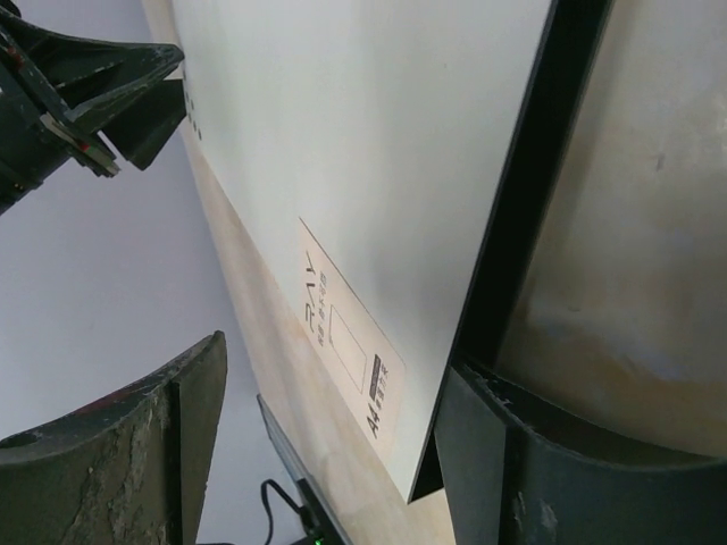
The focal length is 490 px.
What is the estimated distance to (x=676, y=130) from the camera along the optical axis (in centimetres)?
6.9

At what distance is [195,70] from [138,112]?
6.6cm

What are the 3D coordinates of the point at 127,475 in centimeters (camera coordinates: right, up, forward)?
(-3.7, -3.2, 7.4)

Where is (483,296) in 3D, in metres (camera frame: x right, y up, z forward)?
(0.028, -0.006, 0.116)

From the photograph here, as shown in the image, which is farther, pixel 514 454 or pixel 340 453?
pixel 340 453

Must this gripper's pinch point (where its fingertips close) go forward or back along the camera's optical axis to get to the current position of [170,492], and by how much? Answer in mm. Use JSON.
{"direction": "back", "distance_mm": 55}

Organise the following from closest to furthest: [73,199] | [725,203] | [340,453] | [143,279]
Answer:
[725,203] < [340,453] < [73,199] < [143,279]

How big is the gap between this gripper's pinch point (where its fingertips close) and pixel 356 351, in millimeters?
27

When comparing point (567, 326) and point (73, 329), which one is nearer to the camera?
point (567, 326)

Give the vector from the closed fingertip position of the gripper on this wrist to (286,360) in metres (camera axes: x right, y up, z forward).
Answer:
(-0.053, -0.052, 0.258)

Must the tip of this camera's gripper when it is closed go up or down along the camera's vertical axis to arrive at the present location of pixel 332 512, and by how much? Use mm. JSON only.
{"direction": "down", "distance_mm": 196}

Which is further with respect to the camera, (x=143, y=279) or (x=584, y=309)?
(x=143, y=279)

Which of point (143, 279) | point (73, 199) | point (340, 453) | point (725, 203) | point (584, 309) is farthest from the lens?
point (143, 279)

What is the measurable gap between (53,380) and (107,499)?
66.4 cm

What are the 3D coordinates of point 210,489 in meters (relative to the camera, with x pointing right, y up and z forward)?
(-0.231, -0.328, 0.723)

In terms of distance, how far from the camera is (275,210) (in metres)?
0.22

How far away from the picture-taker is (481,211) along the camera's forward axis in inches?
3.86

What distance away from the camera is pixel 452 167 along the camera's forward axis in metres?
0.10

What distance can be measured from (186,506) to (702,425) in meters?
0.10

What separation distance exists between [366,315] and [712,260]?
0.10 meters

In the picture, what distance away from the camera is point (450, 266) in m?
0.11

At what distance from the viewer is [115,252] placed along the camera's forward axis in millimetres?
620

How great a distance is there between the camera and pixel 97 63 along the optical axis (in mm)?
306

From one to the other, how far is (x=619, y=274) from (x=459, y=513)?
0.07m

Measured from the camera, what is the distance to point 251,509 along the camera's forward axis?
753 mm

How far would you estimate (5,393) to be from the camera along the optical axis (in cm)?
58.9

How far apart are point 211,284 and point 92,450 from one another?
2.086 feet
